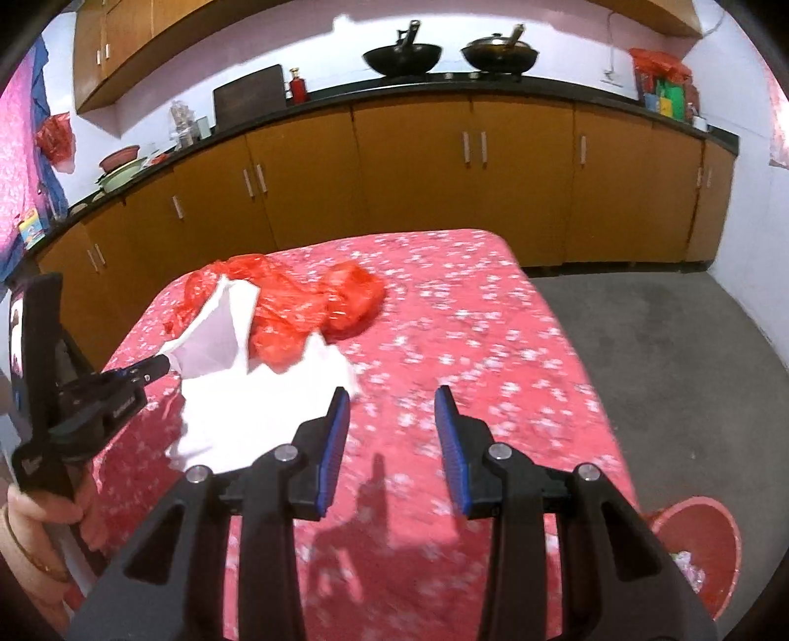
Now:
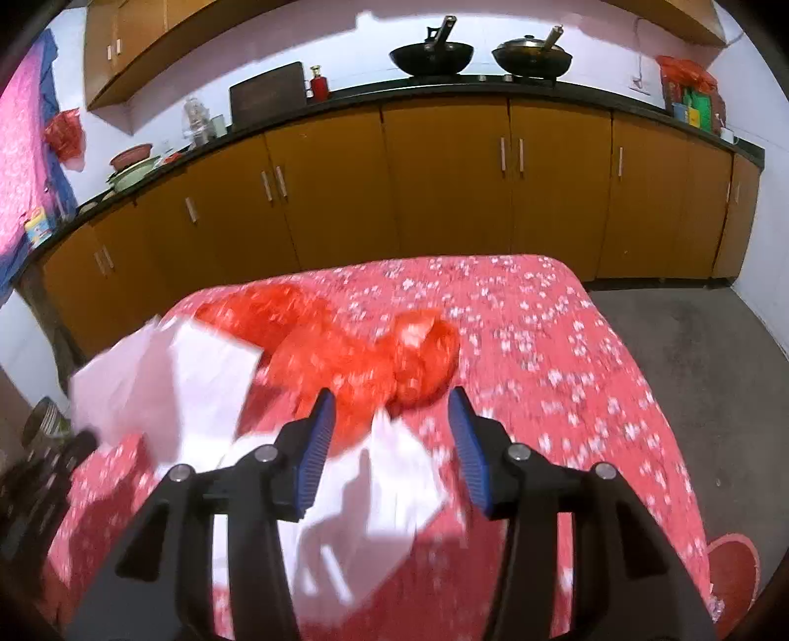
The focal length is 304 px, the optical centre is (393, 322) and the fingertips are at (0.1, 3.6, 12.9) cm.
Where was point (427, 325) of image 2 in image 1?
[350, 270]
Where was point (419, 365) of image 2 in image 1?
[344, 300]
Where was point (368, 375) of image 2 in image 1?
[306, 307]
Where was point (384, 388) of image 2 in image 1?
[317, 315]
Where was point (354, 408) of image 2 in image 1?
[295, 329]
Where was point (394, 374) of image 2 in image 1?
[325, 307]
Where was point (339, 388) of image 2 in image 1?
[285, 318]
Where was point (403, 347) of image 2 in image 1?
[331, 286]
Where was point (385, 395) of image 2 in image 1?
[318, 322]
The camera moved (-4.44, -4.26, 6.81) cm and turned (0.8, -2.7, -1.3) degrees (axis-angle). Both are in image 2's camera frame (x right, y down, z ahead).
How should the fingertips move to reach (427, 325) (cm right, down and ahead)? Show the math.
Match in image 1: (350, 270)
Lens distortion: small
With the camera's turn undone = (350, 270) rotated by (-0.8, 2.7, 1.3) degrees = (366, 274)
Disparity in x = 366 - 427 = -61 px
Pixels from centre = 366 - 393 = -27 px
Depth = (focal length × move right - pixels from centre × move ahead) / disparity = (304 × (-4.44) - (-27) × 6.81) / (-61) = (-1349.76 - (-183.87)) / (-61) = -1165.89 / (-61) = 19.1 cm
Right of the camera = (x - centre x) × depth / focal length = (427 - 393) × 19.1 / 304 = 2.1 cm
Down from the camera = (y - centre y) × depth / focal length = (325 - 322) × 19.1 / 304 = 0.2 cm
From the fingertips = (right, down, depth) - fingertips = (2.1, 0.2, 19.1) - (0.1, 3.6, 12.9) = (2.0, -3.4, 6.2) cm
Between the fingers? no
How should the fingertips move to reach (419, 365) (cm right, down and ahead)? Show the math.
Match in image 1: (344, 300)
Lens distortion: small
With the camera's turn undone = (344, 300) rotated by (-0.8, 2.7, 1.3) degrees = (359, 303)
Disparity in y = 303 - 365 = -62 px
Pixels from centre = 303 - 322 = -19 px
Depth = (focal length × move down - pixels from centre × move ahead) / disparity = (304 × (-4.26) - (-19) × 6.81) / (-62) = (-1295.04 - (-129.39)) / (-62) = -1165.65 / (-62) = 18.8 cm
Right of the camera = (x - centre x) × depth / focal length = (419 - 393) × 18.8 / 304 = 1.6 cm
Down from the camera = (y - centre y) × depth / focal length = (365 - 322) × 18.8 / 304 = 2.7 cm
From the fingertips = (right, down, depth) - fingertips = (1.6, 2.7, 18.8) - (0.1, 3.6, 12.9) = (1.5, -0.9, 5.9) cm
Between the fingers? no
